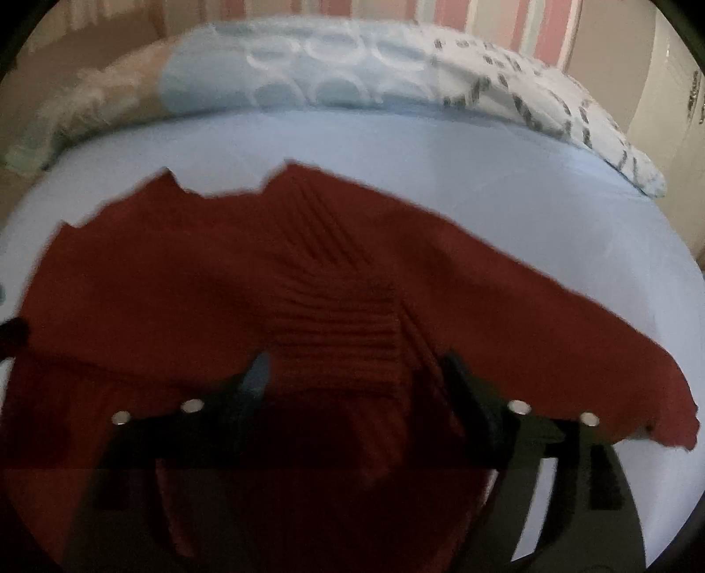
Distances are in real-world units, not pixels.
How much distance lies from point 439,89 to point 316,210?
30.6cm

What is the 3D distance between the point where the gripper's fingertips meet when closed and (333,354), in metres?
0.011

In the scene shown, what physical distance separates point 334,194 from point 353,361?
12.9cm

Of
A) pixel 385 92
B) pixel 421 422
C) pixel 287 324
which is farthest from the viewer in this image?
pixel 385 92

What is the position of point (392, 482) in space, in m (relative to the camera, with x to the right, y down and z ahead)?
(0.018, 0.087, 0.095)

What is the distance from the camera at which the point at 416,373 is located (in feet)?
0.422

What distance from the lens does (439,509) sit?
0.085 m

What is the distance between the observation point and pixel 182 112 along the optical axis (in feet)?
1.181

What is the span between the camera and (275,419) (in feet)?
0.368

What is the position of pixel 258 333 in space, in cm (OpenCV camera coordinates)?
(-4.8, 2.6, 13.4)

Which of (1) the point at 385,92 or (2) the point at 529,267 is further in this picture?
(1) the point at 385,92

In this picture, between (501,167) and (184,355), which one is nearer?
(184,355)

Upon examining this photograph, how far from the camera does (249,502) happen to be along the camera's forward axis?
85mm

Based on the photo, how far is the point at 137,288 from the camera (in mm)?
140

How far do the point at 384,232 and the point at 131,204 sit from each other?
25.1 cm

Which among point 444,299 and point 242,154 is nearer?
point 444,299

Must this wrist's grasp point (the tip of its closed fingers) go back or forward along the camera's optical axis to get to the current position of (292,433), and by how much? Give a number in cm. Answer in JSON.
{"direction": "back", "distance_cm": 2.0}

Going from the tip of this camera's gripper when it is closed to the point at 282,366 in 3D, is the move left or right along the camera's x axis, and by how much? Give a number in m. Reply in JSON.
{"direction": "left", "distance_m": 0.035}

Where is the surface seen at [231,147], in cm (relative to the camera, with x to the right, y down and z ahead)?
(-14.7, -16.3, 27.9)

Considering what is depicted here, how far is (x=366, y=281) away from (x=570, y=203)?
0.964 feet

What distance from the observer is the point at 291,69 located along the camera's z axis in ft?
1.018

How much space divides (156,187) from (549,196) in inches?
17.04

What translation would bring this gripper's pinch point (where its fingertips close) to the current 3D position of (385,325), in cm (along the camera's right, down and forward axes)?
(1.6, -1.4, 1.1)

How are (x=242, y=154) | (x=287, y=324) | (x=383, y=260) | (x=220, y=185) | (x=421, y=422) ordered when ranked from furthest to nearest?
(x=242, y=154) → (x=220, y=185) → (x=383, y=260) → (x=287, y=324) → (x=421, y=422)

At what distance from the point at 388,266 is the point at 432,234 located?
4.7 cm

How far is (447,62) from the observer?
29.4 cm

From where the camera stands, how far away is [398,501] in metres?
0.089
